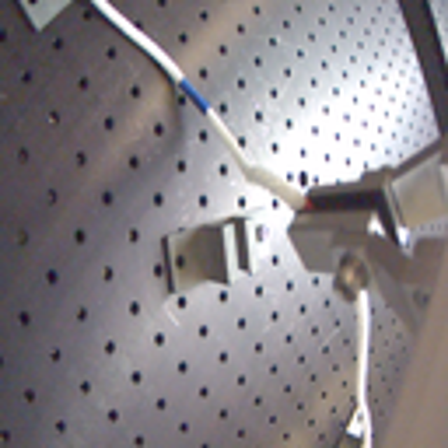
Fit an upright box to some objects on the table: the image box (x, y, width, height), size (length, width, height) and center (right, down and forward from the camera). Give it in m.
- gray metal bracket: [161, 214, 101, 80], [0.080, 0.034, 0.029], [0.002, 0.015, 0.248] m

